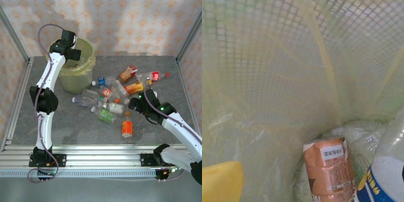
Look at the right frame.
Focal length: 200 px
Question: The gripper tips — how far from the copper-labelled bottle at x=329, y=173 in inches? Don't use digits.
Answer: Six inches.

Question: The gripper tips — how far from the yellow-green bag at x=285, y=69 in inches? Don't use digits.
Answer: Two inches.

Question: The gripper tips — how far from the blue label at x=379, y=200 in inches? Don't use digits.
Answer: Three inches.

